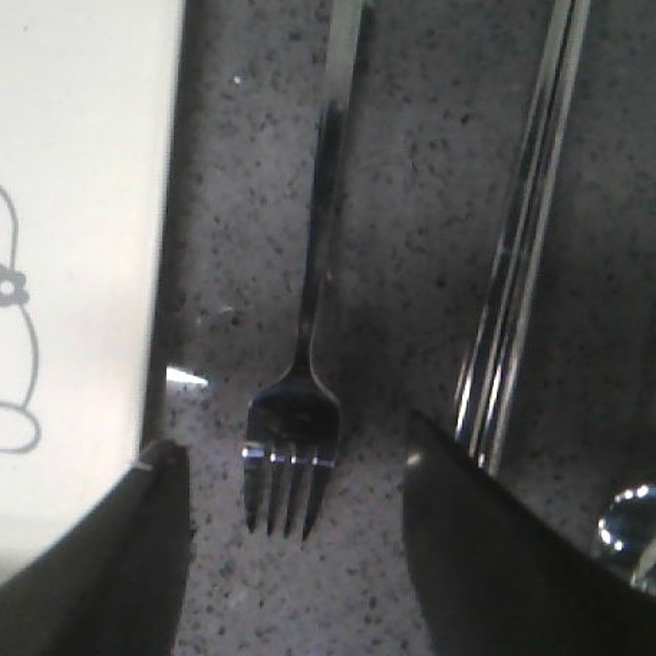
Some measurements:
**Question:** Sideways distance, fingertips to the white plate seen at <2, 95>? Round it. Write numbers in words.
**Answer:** Left by eight centimetres.

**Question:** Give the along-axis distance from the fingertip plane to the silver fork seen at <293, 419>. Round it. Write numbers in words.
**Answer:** Seven centimetres.

